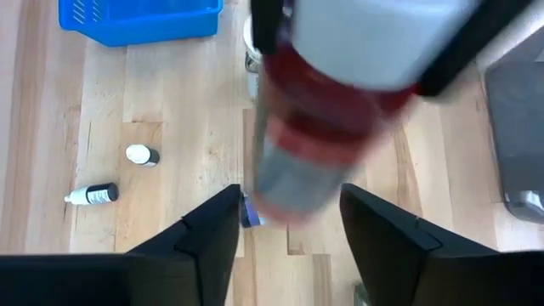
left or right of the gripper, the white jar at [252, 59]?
Left
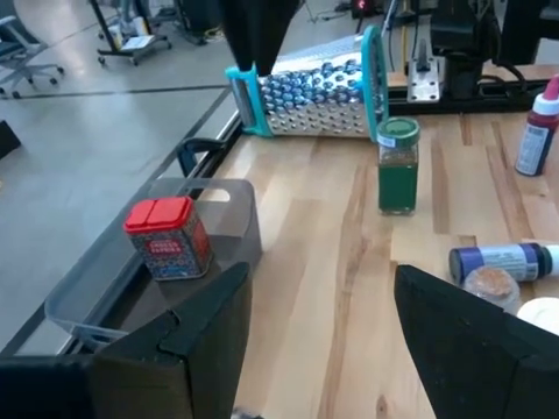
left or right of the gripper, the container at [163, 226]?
Left
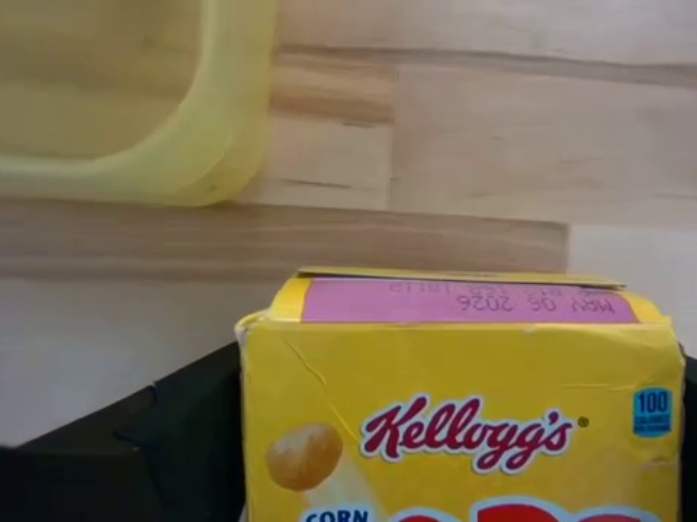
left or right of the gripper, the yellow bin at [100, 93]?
Left
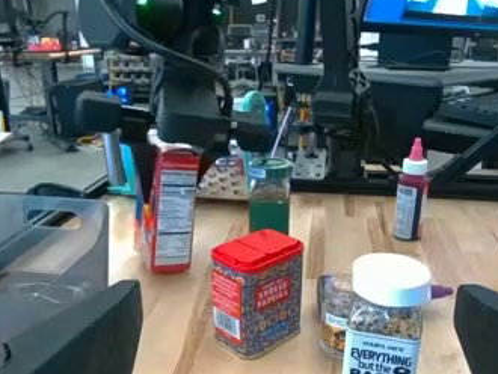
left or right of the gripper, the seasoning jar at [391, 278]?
Right
